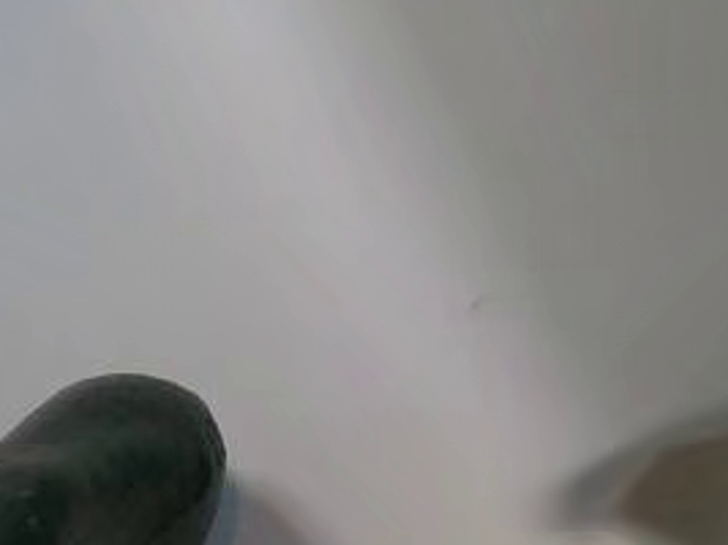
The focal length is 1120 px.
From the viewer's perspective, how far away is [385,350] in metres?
0.117

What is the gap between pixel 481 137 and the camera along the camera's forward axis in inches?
4.17

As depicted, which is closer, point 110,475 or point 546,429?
point 110,475

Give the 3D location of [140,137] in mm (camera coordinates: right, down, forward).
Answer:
(-23, -14, 116)

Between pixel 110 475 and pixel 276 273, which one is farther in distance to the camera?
pixel 276 273

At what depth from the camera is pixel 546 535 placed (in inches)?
4.77

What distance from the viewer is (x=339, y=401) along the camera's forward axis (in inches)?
4.57

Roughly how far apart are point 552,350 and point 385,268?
0.019 metres

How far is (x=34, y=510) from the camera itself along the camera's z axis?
2.82 inches

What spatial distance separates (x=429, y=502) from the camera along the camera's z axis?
0.118 m

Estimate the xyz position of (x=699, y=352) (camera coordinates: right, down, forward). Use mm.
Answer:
(31, 7, 100)

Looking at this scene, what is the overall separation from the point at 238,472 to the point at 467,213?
3.4cm

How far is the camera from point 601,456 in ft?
0.385

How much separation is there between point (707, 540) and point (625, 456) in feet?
0.058

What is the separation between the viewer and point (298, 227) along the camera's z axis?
0.116 meters

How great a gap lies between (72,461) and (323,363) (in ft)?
0.136

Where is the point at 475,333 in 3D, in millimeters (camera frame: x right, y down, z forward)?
(12, 6, 116)

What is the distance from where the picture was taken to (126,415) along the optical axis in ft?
0.296
